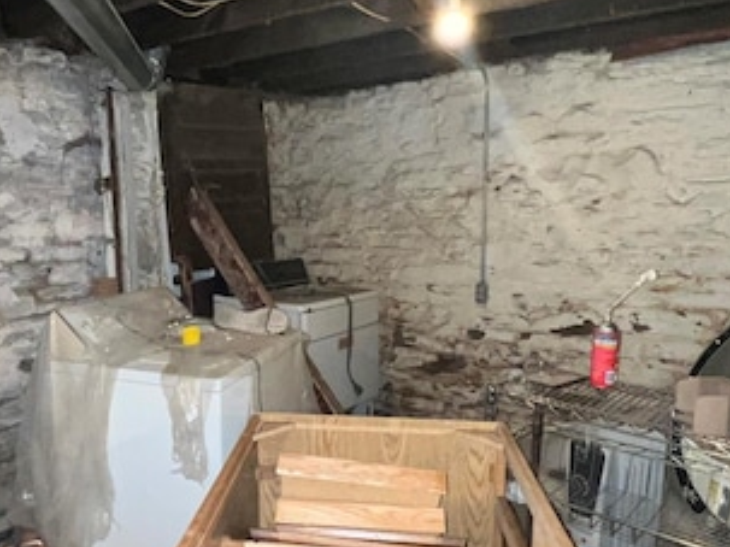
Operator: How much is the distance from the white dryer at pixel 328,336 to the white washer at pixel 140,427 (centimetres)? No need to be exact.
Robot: 98 centimetres
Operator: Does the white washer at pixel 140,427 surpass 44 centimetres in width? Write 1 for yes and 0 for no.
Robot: 1
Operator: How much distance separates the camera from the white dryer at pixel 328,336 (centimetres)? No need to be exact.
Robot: 268 centimetres
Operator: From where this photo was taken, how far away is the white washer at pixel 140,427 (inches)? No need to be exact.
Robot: 75 inches
